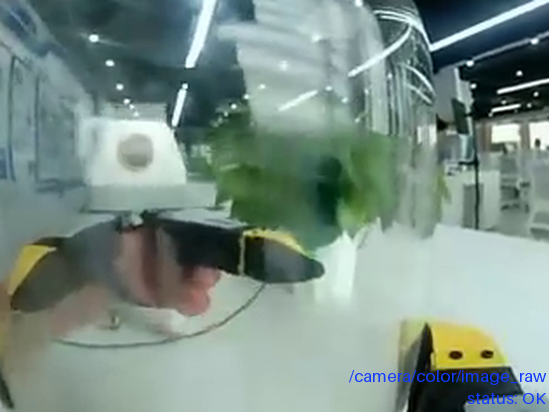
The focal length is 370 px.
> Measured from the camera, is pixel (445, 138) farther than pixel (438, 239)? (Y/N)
Y
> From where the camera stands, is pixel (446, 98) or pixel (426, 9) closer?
pixel (426, 9)
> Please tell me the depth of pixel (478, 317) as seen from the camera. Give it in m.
0.49 m
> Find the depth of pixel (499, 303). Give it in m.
0.52 m
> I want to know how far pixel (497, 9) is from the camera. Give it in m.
3.04 m
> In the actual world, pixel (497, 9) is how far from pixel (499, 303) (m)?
3.93 m
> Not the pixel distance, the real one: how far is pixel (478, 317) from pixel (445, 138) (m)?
3.52 m
